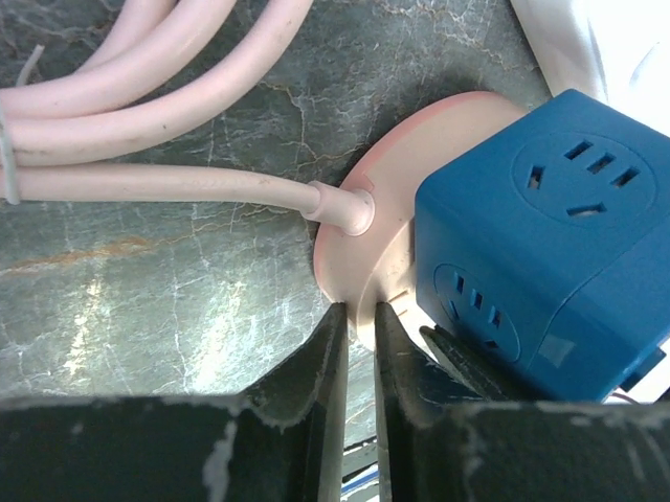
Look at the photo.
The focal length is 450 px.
closer one? the surface at column 88, row 113 / the counter at column 123, row 293

Going with the surface at column 88, row 113.

closer one? the surface at column 34, row 130 / the pink round socket at column 405, row 167

Going with the surface at column 34, row 130.

closer one? the surface at column 642, row 421 / the surface at column 393, row 221

Going with the surface at column 642, row 421.

closer one? the surface at column 352, row 409 / the surface at column 564, row 124

Going with the surface at column 564, row 124.

Tell me the distance between the surface at column 393, row 221 and the pink round socket at column 405, row 167.

It comes to 1.6 cm.

Any idea how far the surface at column 34, row 130 is from the counter at column 123, row 293?

My estimate is 6.1 cm.

